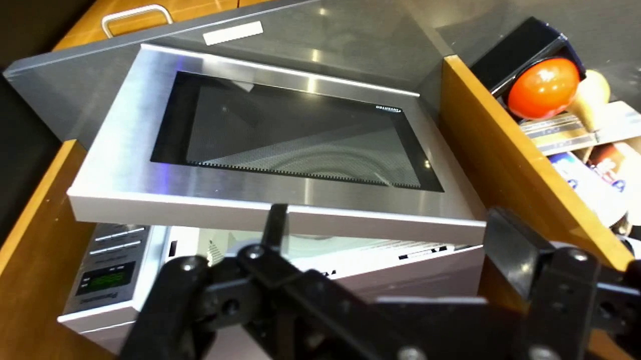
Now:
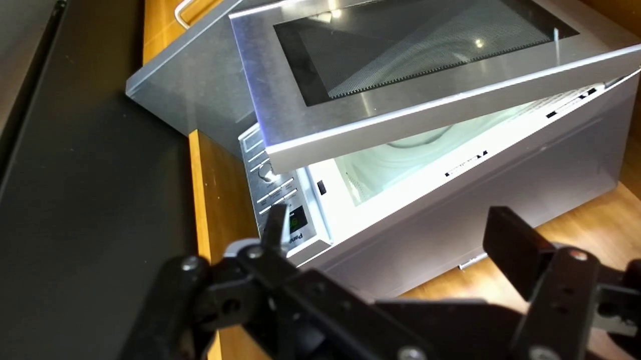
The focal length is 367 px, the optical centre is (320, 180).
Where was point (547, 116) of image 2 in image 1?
[399, 257]
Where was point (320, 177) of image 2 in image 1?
[176, 237]
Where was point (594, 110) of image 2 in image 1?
[442, 266]
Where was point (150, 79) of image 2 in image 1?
[37, 70]
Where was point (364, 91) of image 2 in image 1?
[220, 168]
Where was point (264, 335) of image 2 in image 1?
on the gripper
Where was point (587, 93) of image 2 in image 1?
[438, 248]
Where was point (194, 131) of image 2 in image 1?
[72, 140]
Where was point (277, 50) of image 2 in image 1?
[164, 95]
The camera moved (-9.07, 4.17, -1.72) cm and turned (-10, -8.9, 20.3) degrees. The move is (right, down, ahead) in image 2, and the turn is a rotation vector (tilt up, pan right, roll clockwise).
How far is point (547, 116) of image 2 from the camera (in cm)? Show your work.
Match in image 1: (399, 257)
Lens distortion: small
Without the rotation = (399, 257) rotated by (10, 8.9, -20.3) degrees = (470, 152)
Disparity in x = 470 - 547 = -77 px
Pixels from centre = 470 - 320 = 150 px
Depth = (focal length · move right - pixels from centre · move ahead) / disparity = (367 · (-9.07) - 150 · (-1.72)) / (-77) = (-3328.69 - (-258)) / (-77) = -3070.69 / (-77) = 39.9 cm
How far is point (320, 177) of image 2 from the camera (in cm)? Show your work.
Match in image 1: (176, 237)
Lens distortion: small
Without the rotation = (176, 237) rotated by (10, 8.9, -20.3) degrees = (255, 206)
Disparity in x = 255 - 320 = -65 px
Pixels from centre = 255 - 320 = -65 px
Depth = (focal length · move right - pixels from centre · move ahead) / disparity = (367 · (-9.07) - (-65) · (-1.72)) / (-65) = (-3328.69 - 111.8) / (-65) = -3440.49 / (-65) = 52.9 cm
